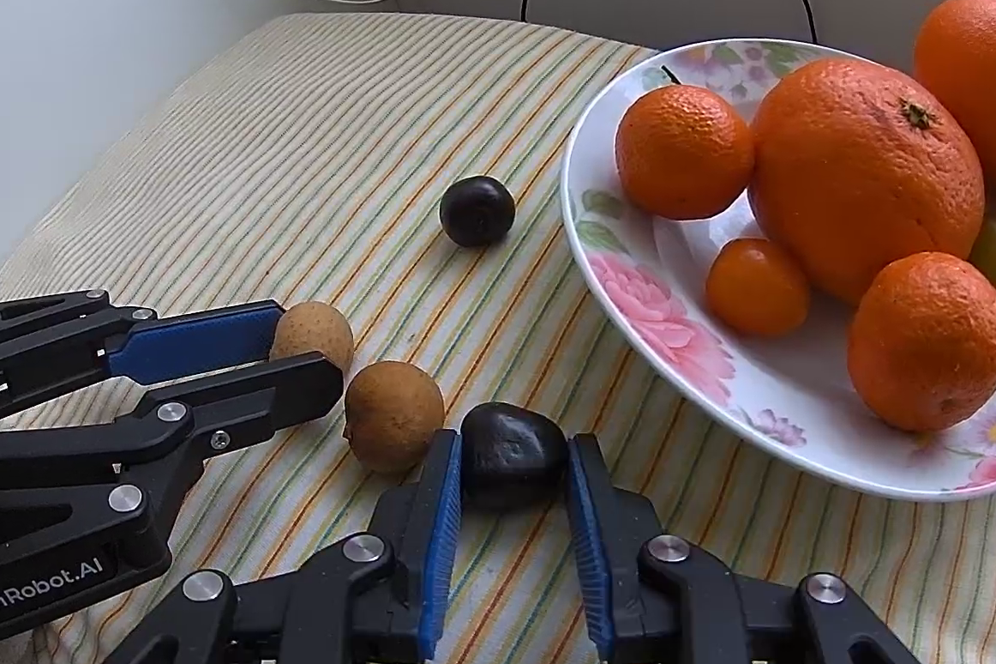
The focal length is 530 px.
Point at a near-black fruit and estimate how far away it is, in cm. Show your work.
Location: (511, 448)
Edges: (512, 405), (515, 509)
Span in pixels = √((515 - 512)² + (509 - 405)²) = 104 px
Actual span ≈ 2.4 cm
Depth = focal length · actual span / span in pixels = 530 · 2.4 / 104 = 12.2 cm
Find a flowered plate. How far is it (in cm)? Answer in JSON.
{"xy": [787, 394], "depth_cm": 10.6}
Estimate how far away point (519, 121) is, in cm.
21.0
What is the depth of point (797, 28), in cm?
29.5
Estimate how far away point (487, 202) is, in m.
0.162
